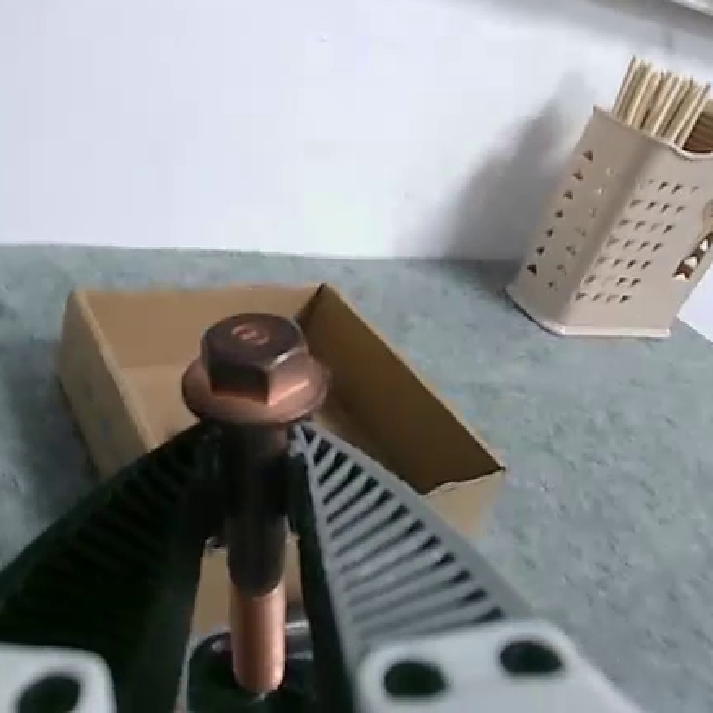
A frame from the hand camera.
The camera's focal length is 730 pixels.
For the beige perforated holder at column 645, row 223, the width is 13.7 centimeters.
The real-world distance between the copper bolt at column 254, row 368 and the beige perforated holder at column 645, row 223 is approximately 50.7 centimeters.
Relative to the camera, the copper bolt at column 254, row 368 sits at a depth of 11.1 centimeters.
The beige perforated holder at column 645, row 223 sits 53.4 centimeters from the camera.
